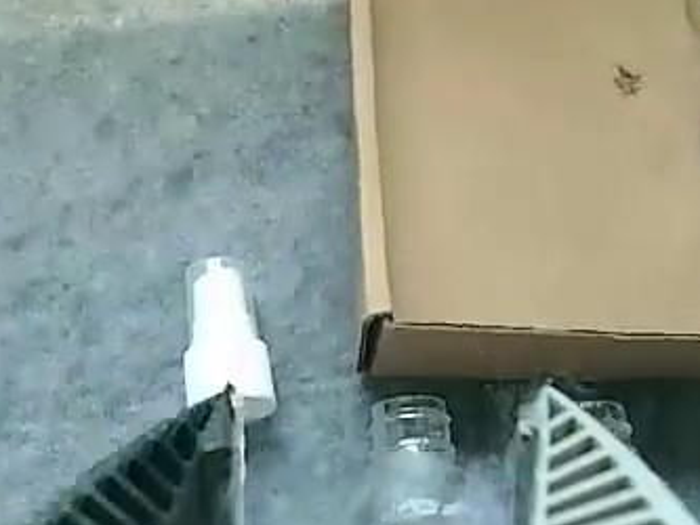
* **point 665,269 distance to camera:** 10 inches.
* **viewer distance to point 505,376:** 10 inches.
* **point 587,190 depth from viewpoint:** 11 inches.
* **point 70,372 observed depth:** 10 inches.
